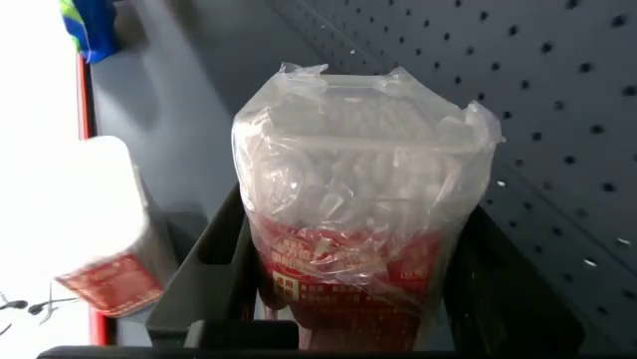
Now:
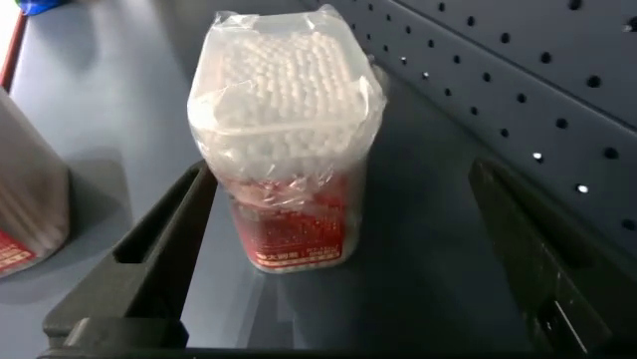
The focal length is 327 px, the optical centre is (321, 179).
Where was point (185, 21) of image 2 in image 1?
[227, 77]
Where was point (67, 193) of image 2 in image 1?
[168, 241]
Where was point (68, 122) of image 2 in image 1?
[153, 177]
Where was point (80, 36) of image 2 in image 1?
[140, 90]
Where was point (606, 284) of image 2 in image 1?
on the gripper
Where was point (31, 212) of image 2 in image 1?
[160, 262]
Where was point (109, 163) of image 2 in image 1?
[195, 215]
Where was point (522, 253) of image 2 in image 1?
on the gripper
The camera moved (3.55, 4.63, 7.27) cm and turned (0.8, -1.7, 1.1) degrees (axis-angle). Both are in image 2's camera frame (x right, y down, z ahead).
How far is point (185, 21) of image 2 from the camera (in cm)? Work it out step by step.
Match in image 1: (227, 77)
Lens distortion: small
With the camera's turn undone = (227, 77) rotated by (-0.8, 1.7, -1.1) degrees = (236, 84)
Parallax in y = 84 - 21 = 63 px
Pixels from centre = 84 - 179 = -95 px
Depth = (focal length × move down - pixels from centre × move ahead) / parallax = (327 × 4.63 - (-95) × 7.27) / 63 = (1514.01 - (-690.65)) / 63 = 2204.66 / 63 = 35.0 cm
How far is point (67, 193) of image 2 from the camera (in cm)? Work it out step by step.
Match in image 1: (168, 241)
Lens distortion: small
With the camera's turn undone = (168, 241) rotated by (-0.8, 1.7, -1.1) degrees = (181, 248)
Parallax in x = 181 - 67 = 114 px
Pixels from centre = 181 - 321 = -140 px
Depth = (focal length × move right - pixels from centre × move ahead) / parallax = (327 × 3.55 - (-140) × 7.27) / 114 = (1160.85 - (-1017.8)) / 114 = 2178.65 / 114 = 19.1 cm
